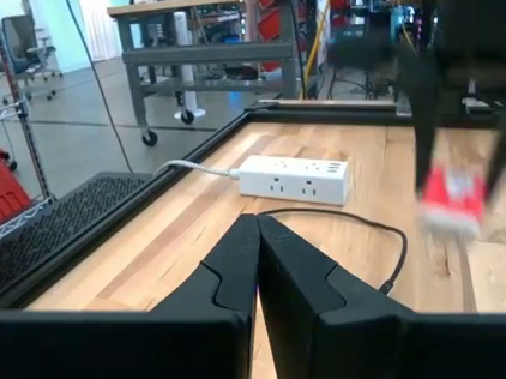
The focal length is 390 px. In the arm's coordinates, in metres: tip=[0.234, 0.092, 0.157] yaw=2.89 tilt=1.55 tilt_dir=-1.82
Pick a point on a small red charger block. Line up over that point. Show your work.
Small red charger block: at (455, 188)
Where the gripper would land: below the picture
Offset right in the picture: about 0.122 m
Offset up in the picture: about 0.118 m
Picture right, in the arm's axes = (cos(yaw), sin(yaw)) = (cos(2.89), sin(2.89)) = (-0.969, 0.249)
Picture up, in the arm's axes = (-sin(yaw), cos(yaw)) = (-0.249, -0.969)
Move = offset right * picture right + offset up * picture up = 0.122 * (-0.969, 0.249) + 0.118 * (-0.249, -0.969) = (-0.148, -0.084) m
Goal = tip + move = (0.234, 0.092) + (-0.148, -0.084) = (0.086, 0.008) m
Length of the move = sqrt((-0.148)^2 + (-0.084)^2) = 0.170 m
Lined up already (within 0.02 m)? 0.170 >= 0.02, so no
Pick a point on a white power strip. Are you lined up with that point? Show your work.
White power strip: at (306, 180)
Where the gripper would land: below the picture
Offset right in the picture: about 0.069 m
Offset up in the picture: about 0.330 m
Picture right, in the arm's axes = (cos(yaw), sin(yaw)) = (cos(2.89), sin(2.89)) = (-0.969, 0.249)
Picture up, in the arm's axes = (-sin(yaw), cos(yaw)) = (-0.249, -0.969)
Move = offset right * picture right + offset up * picture up = 0.069 * (-0.969, 0.249) + 0.330 * (-0.249, -0.969) = (-0.149, -0.303) m
Goal = tip + move = (0.234, 0.092) + (-0.149, -0.303) = (0.085, -0.211) m
Length of the move = sqrt((-0.149)^2 + (-0.303)^2) = 0.338 m
Lined up (within 0.02 m)? 0.338 >= 0.02, so no
